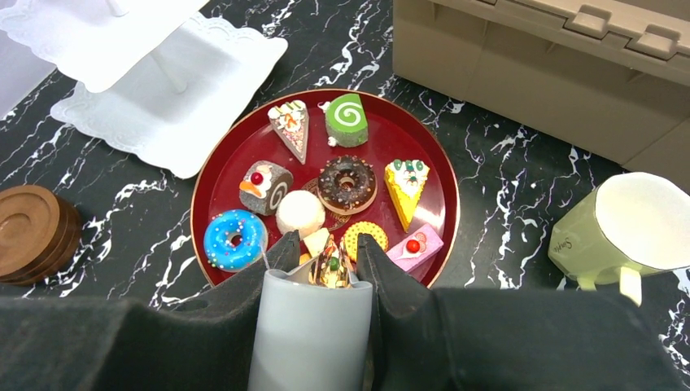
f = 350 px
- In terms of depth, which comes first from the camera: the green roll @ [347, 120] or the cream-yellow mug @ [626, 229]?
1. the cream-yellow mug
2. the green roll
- 1. the cream-yellow mug
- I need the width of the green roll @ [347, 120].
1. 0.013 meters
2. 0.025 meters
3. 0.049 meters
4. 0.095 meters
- 3. 0.049 meters
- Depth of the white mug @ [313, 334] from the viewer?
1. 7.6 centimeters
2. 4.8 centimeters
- 1. 7.6 centimeters
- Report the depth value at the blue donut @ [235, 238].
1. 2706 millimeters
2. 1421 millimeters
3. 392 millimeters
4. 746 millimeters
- 3. 392 millimeters
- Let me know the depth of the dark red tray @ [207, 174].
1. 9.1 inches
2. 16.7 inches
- 2. 16.7 inches
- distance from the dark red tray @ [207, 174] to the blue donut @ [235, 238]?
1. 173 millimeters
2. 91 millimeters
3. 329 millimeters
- 2. 91 millimeters
